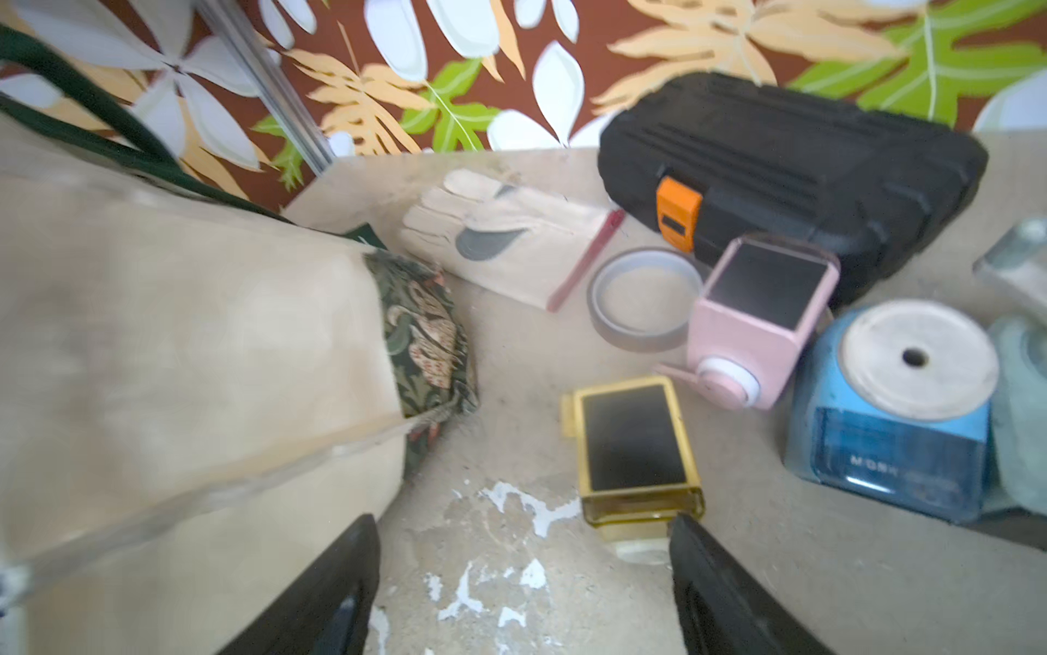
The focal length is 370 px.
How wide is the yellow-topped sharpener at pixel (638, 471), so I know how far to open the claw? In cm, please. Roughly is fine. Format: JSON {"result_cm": 5}
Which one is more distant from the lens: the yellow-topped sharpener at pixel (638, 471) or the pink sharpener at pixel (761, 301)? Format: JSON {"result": "pink sharpener"}
